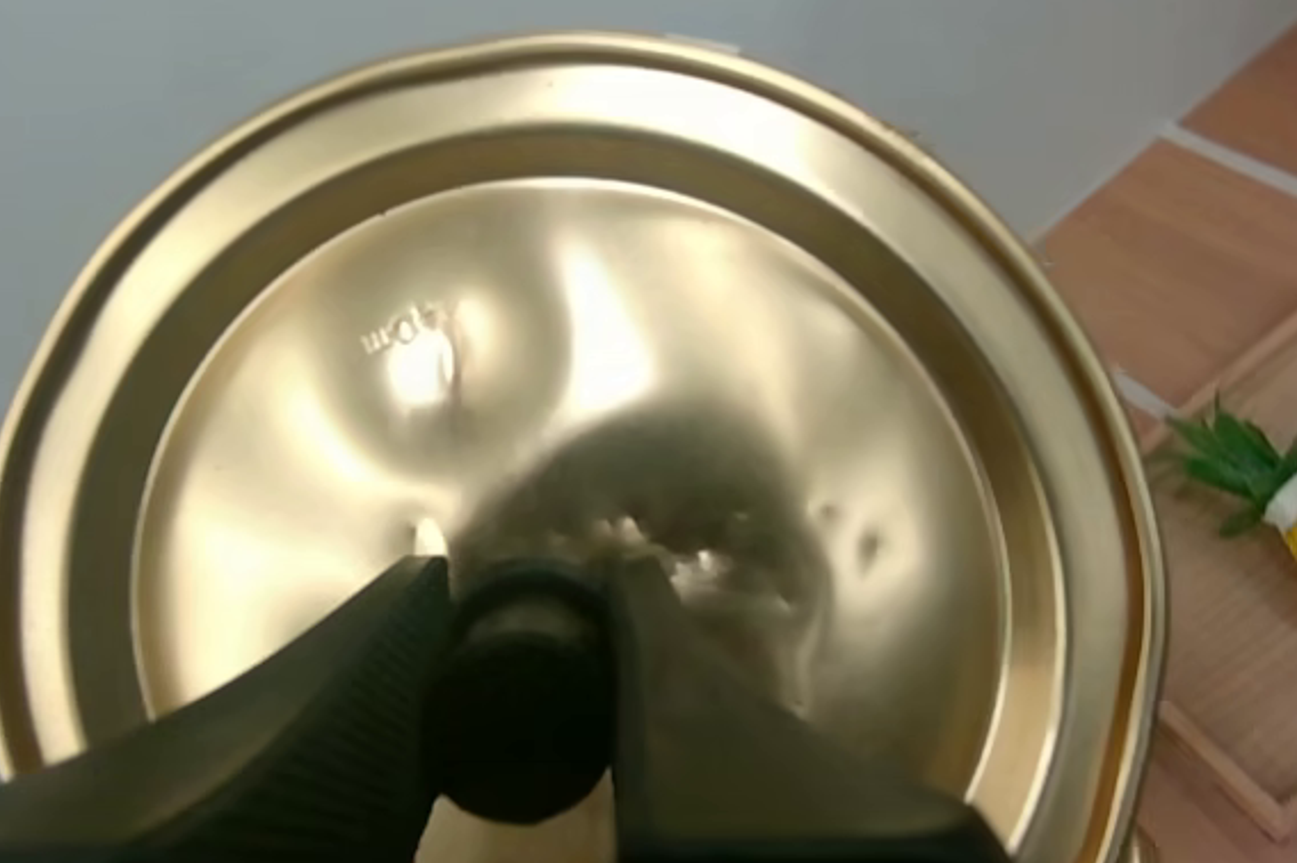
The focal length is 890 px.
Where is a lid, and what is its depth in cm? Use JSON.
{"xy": [549, 291], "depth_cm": 13.2}
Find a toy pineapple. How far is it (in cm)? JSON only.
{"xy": [1229, 453], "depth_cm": 40.9}
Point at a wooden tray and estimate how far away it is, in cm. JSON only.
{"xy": [1250, 704], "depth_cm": 39.7}
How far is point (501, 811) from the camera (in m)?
0.11
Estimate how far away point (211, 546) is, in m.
0.14
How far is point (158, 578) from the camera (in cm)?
13.8
